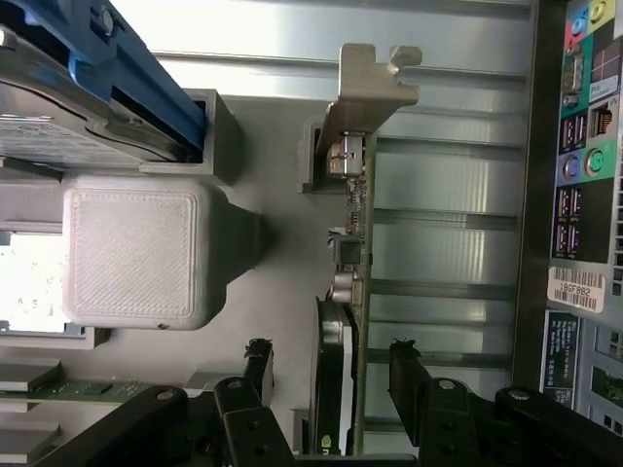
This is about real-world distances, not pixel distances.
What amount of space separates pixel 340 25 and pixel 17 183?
7.77 inches

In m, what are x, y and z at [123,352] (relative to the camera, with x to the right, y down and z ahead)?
(-0.103, 0.063, 0.210)

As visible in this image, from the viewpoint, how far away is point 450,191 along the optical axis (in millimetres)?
214

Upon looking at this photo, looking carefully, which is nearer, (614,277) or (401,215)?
(614,277)

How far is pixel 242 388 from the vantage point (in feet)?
0.329

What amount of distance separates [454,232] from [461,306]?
0.042 metres

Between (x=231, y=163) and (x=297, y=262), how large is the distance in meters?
0.063

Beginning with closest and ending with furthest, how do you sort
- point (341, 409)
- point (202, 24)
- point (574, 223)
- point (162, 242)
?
point (162, 242) < point (341, 409) < point (574, 223) < point (202, 24)

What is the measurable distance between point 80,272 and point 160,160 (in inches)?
4.30

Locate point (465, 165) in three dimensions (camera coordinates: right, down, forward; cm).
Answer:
(8.7, -4.0, 21.3)

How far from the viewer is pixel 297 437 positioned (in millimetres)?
196

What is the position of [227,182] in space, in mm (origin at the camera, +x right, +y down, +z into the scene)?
(-42, -28, 195)

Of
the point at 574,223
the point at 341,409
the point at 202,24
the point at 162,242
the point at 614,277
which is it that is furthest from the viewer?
the point at 202,24

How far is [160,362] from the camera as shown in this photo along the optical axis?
210 mm

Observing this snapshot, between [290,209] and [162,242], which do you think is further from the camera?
[290,209]

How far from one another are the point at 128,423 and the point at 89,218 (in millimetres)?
47

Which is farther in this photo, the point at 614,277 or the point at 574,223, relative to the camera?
the point at 574,223

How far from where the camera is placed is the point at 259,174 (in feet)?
0.688

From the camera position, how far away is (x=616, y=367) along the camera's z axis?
177mm

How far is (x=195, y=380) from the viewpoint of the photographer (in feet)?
0.646

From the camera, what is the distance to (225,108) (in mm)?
183

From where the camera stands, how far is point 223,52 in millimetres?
213

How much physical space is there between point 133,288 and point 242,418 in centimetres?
3.9
